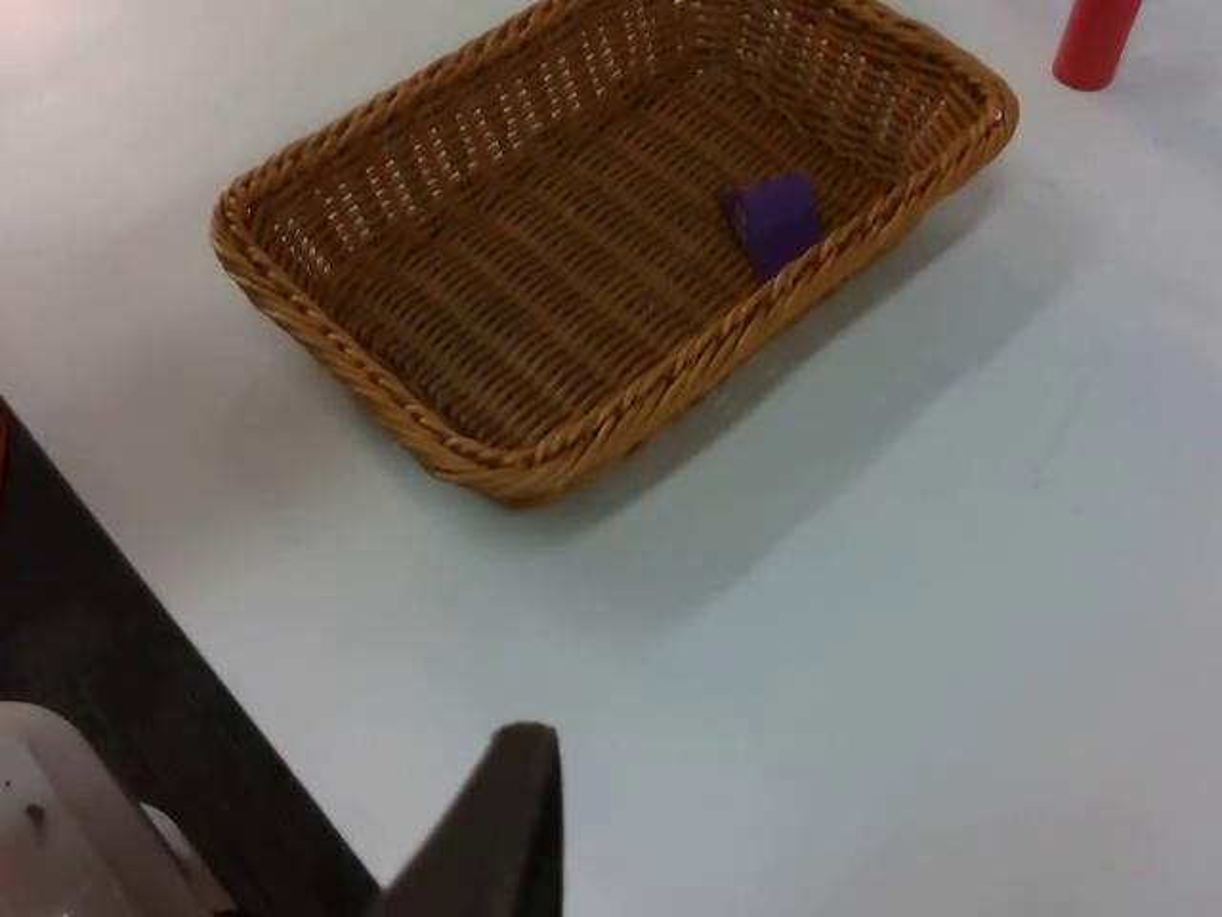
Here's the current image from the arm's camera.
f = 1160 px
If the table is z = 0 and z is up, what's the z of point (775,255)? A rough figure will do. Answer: Roughly 0.02 m.
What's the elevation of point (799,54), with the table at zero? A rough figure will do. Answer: Roughly 0.03 m.
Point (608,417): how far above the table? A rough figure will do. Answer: Roughly 0.06 m.
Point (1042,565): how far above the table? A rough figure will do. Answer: Roughly 0.00 m.
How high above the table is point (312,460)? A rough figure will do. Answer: Roughly 0.00 m.
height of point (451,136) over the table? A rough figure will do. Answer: Roughly 0.04 m.
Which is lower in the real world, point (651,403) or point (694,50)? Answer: Point (694,50).
